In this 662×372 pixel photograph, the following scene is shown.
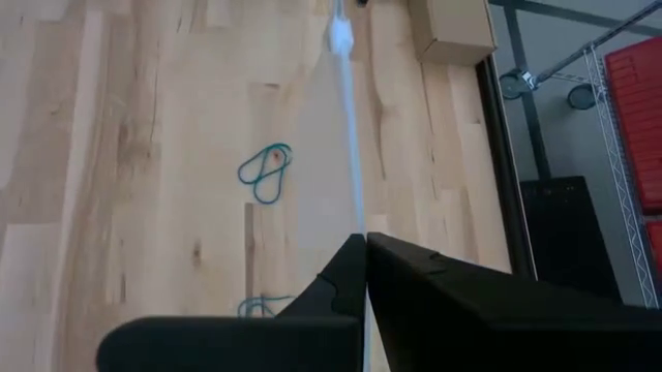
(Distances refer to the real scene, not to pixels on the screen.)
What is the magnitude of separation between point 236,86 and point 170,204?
164 mm

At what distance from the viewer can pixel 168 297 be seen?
0.342 m

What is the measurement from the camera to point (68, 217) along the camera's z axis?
0.334 meters

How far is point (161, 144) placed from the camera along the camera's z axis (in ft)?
1.235

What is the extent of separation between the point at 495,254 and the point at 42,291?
20.60 inches

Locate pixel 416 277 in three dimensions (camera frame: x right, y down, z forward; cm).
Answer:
(1.7, 1.8, 6.7)

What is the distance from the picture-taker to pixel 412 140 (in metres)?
0.470

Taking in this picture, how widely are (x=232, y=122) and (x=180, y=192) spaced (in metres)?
0.103

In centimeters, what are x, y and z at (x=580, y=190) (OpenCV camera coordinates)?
(55.1, 0.7, 73.7)

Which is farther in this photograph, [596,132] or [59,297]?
[596,132]

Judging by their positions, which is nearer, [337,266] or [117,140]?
[337,266]

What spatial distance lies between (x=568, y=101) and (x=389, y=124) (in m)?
1.596

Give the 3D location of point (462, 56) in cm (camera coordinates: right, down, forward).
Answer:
(19.8, -19.9, 50.5)

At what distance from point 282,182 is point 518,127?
1422 mm

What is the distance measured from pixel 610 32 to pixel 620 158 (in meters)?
0.430

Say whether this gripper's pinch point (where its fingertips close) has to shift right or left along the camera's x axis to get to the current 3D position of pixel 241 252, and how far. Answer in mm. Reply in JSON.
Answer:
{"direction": "left", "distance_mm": 111}

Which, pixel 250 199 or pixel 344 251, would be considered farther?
pixel 250 199

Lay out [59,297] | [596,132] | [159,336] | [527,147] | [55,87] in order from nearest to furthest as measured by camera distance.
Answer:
[159,336]
[59,297]
[55,87]
[527,147]
[596,132]

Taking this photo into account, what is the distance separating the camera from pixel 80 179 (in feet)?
1.133

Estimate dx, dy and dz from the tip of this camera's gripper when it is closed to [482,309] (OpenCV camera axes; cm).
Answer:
(1.2, 0.0, -6.0)

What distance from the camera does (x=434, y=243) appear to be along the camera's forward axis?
0.442m

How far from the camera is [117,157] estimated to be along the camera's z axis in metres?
0.360

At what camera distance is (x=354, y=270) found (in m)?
0.077

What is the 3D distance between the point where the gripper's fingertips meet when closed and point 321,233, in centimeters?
29.6

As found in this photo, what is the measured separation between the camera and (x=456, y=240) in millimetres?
451

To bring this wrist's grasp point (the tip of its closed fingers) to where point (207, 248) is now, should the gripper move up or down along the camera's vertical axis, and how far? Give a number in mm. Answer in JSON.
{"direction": "down", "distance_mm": 48}

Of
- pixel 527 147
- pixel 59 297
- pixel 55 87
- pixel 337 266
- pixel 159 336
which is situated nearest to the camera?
pixel 159 336
